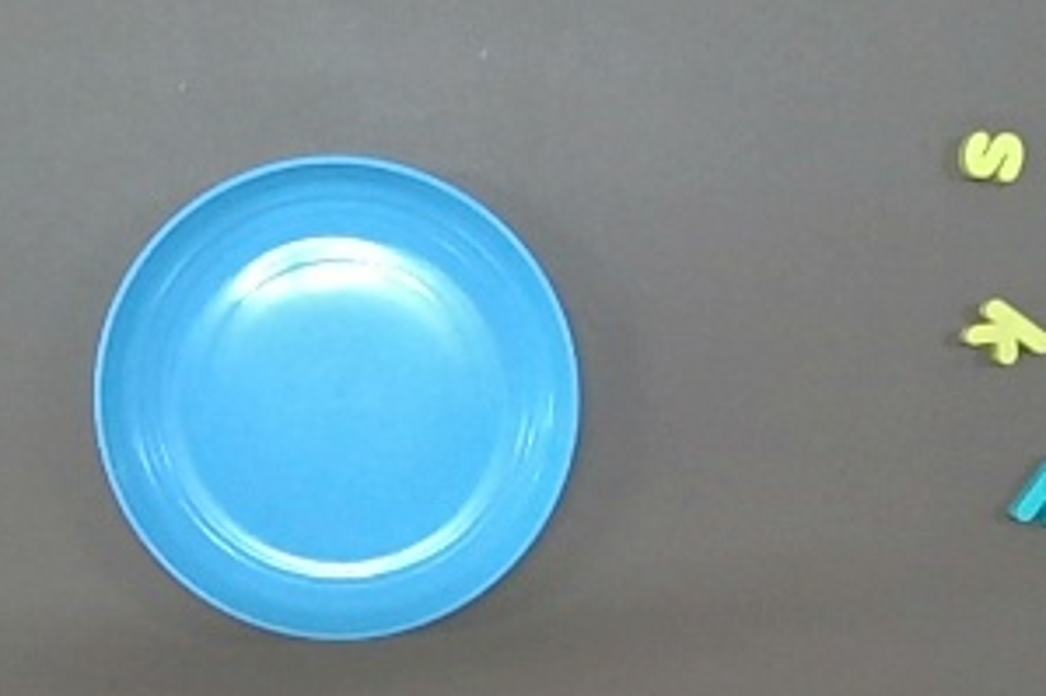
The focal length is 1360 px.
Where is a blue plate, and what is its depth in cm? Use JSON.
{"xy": [337, 396], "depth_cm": 57.1}
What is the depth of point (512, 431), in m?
0.570
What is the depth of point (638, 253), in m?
0.572
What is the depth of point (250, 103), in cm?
56.0
